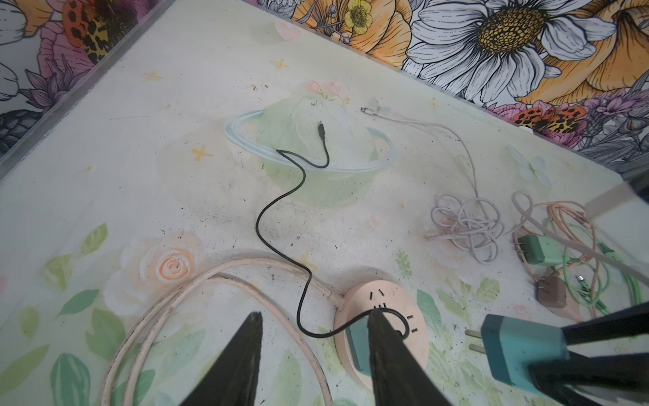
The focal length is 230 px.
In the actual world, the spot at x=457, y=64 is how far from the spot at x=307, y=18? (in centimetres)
34.6 cm
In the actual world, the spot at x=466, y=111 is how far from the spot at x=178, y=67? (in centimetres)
57.4 cm
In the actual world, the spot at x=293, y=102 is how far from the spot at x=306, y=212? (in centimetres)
18.4 cm
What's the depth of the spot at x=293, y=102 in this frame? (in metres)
0.377 m
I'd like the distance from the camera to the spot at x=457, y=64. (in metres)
0.506 m
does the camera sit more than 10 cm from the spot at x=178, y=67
yes
